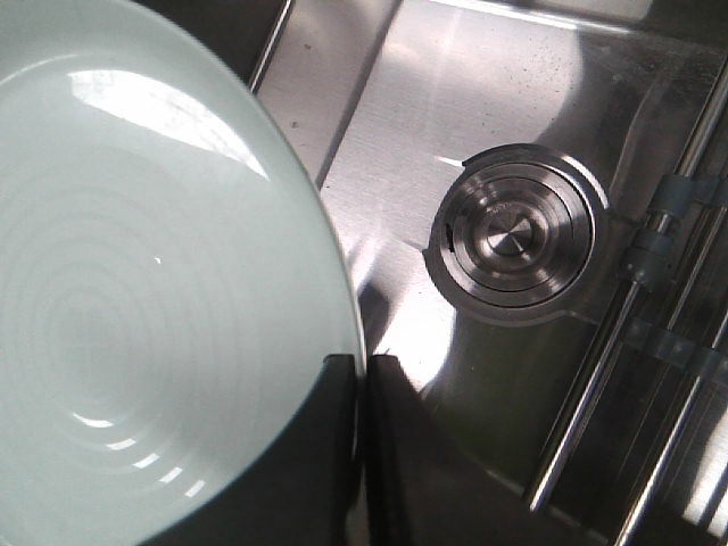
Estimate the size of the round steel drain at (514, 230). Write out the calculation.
Physical span ≈ 12.8 cm
Edges: (477, 315), (550, 152)
Apparent span = √((550 − 477)² + (315 − 152)²) = 179 px
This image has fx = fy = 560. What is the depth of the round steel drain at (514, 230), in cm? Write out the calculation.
Distance = focal length × physical span ÷ apparent span = 560 × 12.8 ÷ 179 = 40.0 cm
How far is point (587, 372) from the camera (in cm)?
22.5
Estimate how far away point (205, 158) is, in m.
0.151
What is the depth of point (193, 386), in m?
0.158
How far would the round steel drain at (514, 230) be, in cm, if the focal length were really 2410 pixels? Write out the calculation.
Distance = focal length × physical span ÷ apparent span = 2410 × 12.8 ÷ 179 = 172.3 cm
